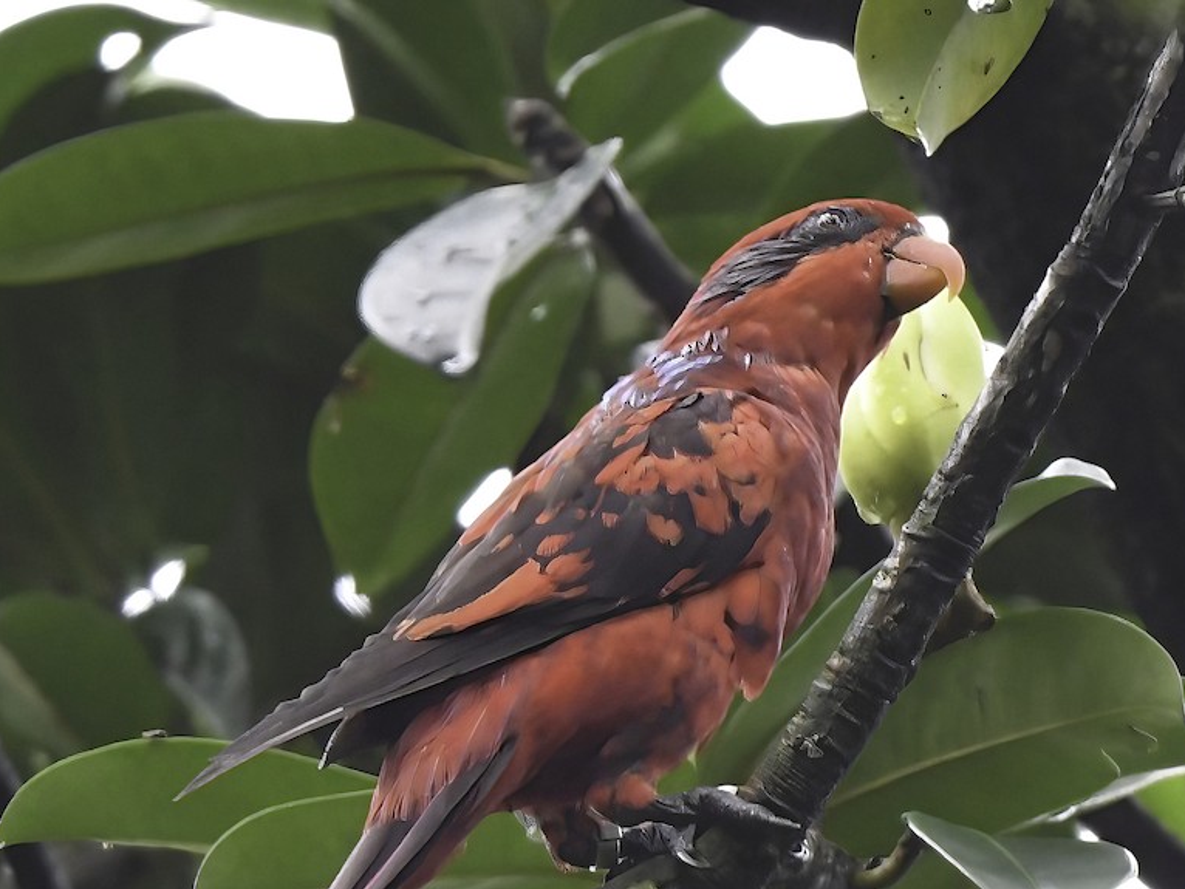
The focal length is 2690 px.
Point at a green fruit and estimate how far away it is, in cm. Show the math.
Position in the image: (910, 408)
Edges: (863, 518), (958, 299)
Span in pixels = √((958 - 863)² + (518 - 299)²) = 239 px
True span ≈ 5.6 cm
Depth = focal length × true span / span in pixels = 2690 × 5.6 / 239 = 63.0 cm
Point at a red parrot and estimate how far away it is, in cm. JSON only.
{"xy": [616, 579], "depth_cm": 66.2}
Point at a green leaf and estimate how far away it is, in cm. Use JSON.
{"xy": [191, 189], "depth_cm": 80.7}
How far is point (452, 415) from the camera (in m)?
0.827
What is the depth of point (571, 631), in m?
0.657
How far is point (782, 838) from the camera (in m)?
0.564
